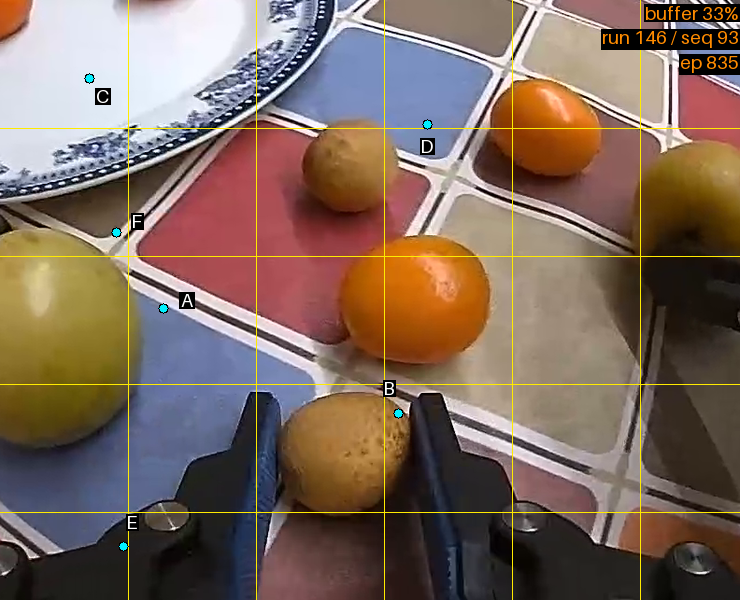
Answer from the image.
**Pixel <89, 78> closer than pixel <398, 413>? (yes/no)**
No

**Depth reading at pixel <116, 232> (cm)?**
15.7

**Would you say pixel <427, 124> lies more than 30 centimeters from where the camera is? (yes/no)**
No

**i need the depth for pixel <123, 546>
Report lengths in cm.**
7.3

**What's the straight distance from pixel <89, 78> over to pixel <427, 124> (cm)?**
13.2

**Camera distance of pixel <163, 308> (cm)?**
14.5

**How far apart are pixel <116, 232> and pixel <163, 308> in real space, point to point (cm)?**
3.2

